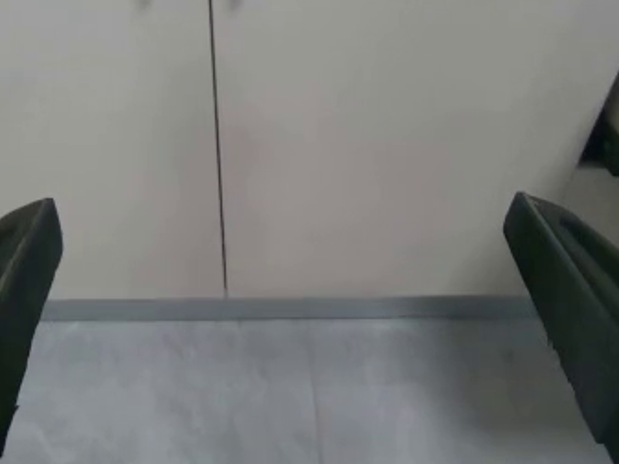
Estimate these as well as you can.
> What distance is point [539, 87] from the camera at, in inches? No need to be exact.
about 26in
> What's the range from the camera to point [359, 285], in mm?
about 851mm
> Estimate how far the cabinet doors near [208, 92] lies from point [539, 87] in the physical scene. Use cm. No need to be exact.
about 35cm
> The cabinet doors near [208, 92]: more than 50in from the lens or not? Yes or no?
no
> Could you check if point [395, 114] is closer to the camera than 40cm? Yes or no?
no
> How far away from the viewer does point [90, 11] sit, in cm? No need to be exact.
about 55cm
